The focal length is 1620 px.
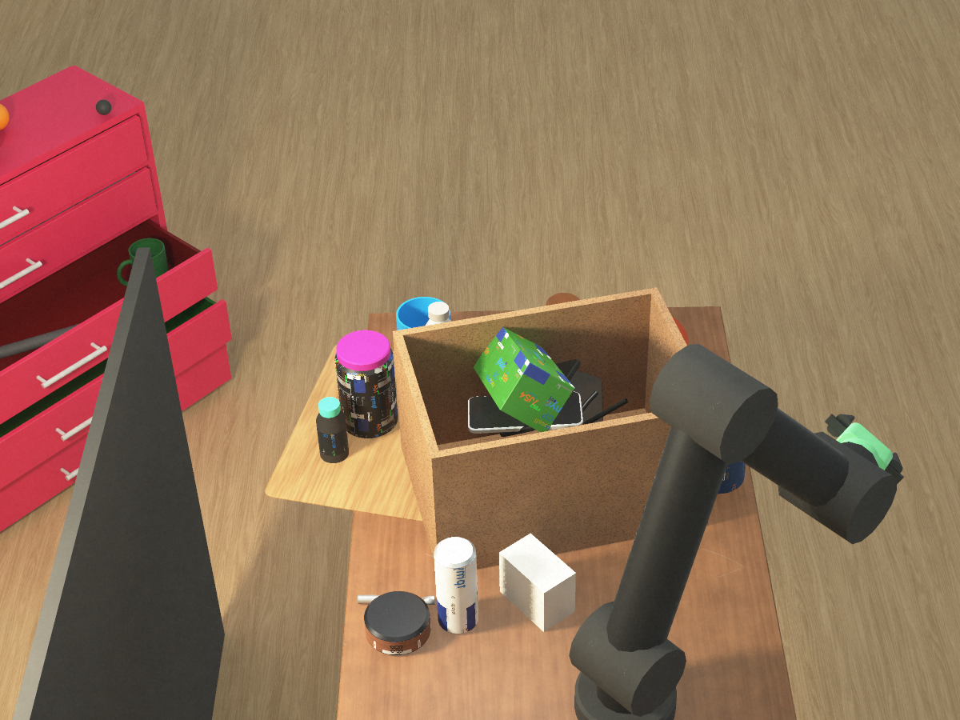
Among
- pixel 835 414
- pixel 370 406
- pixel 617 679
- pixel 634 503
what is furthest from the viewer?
pixel 835 414

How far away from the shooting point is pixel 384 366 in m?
2.31

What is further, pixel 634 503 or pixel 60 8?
pixel 60 8

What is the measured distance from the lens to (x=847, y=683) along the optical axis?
3.02 meters

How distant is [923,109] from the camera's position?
14.859 feet

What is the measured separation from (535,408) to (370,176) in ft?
7.67

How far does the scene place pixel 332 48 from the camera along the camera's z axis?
4.86m

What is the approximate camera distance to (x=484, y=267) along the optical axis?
13.194 feet

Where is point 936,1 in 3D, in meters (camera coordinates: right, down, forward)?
(1.406, -1.106, 4.998)

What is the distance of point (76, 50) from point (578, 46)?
1.51 metres

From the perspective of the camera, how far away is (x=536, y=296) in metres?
3.93

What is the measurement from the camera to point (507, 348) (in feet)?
7.18

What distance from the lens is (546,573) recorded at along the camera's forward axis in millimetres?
2079

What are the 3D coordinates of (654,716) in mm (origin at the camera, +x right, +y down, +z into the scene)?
(210, 430, 1955)

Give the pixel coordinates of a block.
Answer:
(537,582)

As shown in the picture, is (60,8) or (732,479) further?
(60,8)

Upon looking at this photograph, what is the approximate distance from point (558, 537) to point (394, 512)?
24.3 cm

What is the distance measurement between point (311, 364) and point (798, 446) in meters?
2.07
